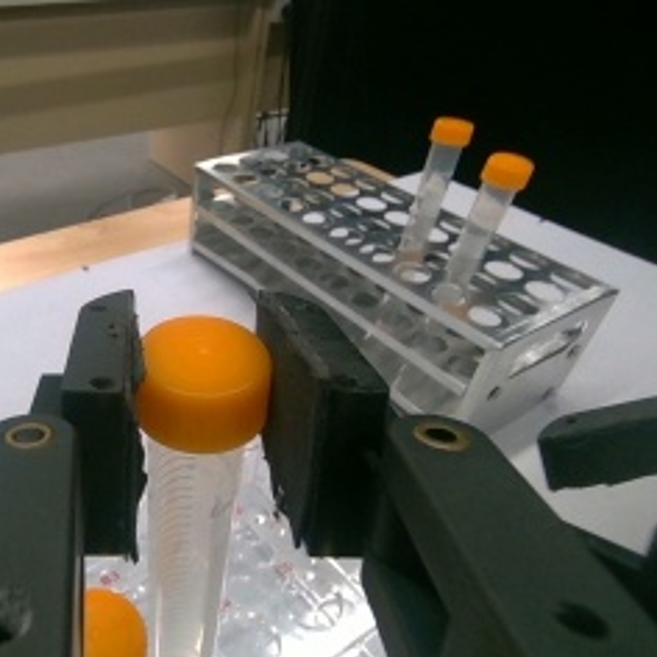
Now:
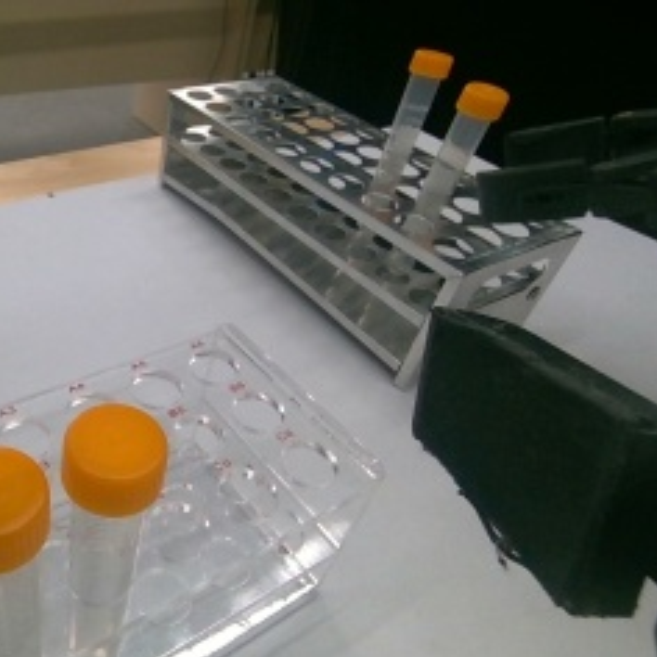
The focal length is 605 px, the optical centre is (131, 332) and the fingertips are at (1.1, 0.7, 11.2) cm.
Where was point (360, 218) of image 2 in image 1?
[390, 288]
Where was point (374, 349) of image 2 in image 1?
[412, 412]
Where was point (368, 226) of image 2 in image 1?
[399, 296]
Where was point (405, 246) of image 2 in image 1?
[438, 316]
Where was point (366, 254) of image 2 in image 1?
[396, 319]
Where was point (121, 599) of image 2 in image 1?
out of view
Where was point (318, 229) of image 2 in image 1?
[348, 295]
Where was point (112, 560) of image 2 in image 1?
out of view
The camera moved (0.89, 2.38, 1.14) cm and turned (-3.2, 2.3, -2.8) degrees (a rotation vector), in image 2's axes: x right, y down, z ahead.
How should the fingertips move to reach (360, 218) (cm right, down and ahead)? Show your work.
Match in image 1: (390, 288)
Lens distortion: small
Without the rotation = (390, 288) rotated by (3.2, -2.3, 2.8) degrees = (366, 267)
Shift in y = 267 - 218 = 49 px
Pixels from centre = 267 - 332 = -65 px
Depth = (focal length × move down - pixels from centre × move ahead) / shift = (605 × 2.38 - (-65) × 1.14) / 49 = (1439.9 - (-74.1)) / 49 = 1514 / 49 = 30.9 cm
Right of the camera = (x - centre x) × depth / focal length = (360 - 131) × 30.9 / 605 = 11.7 cm
Down from the camera = (y - centre y) × depth / focal length = (218 - 332) × 30.9 / 605 = -5.8 cm
From the fingertips = (right, down, depth) - fingertips = (11.7, -5.8, 30.9) - (1.1, 0.7, 11.2) = (10.6, -6.5, 19.7) cm
Would closing now pinch that exact spot? no
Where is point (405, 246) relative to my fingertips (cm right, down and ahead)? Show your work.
Match in image 1: (438, 316)
Lens distortion: small
Without the rotation = (438, 316) rotated by (3.2, -2.3, 2.8) degrees = (410, 297)
Shift in y = 297 - 246 = 51 px
Pixels from centre = 297 - 332 = -35 px
Depth = (focal length × move down - pixels from centre × move ahead) / shift = (605 × 2.38 - (-35) × 1.14) / 51 = (1439.9 - (-39.9)) / 51 = 1479.8 / 51 = 29.0 cm
Right of the camera = (x - centre x) × depth / focal length = (405 - 131) × 29.0 / 605 = 13.1 cm
Down from the camera = (y - centre y) × depth / focal length = (246 - 332) × 29.0 / 605 = -4.1 cm
From the fingertips = (right, down, depth) - fingertips = (13.1, -4.1, 29.0) - (1.1, 0.7, 11.2) = (12.0, -4.8, 17.8) cm
Would closing now pinch that exact spot? no
